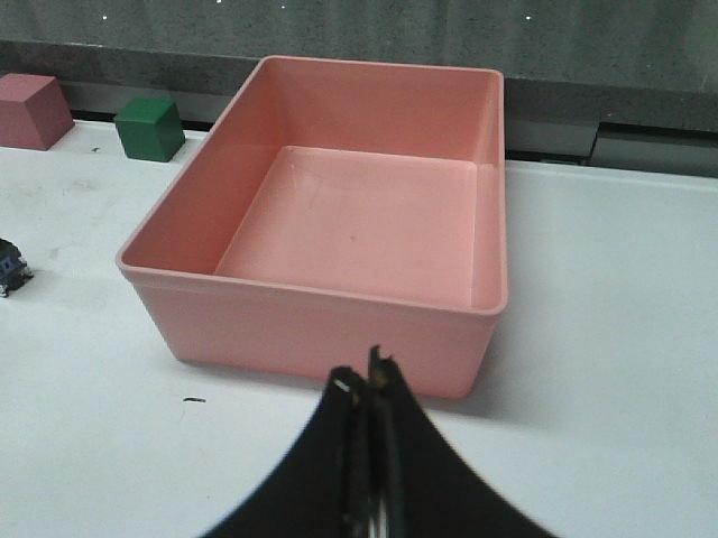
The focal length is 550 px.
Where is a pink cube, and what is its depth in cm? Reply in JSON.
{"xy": [36, 118], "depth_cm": 60.4}
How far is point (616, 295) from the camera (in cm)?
45.7
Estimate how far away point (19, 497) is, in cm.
34.3
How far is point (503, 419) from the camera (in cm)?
37.6
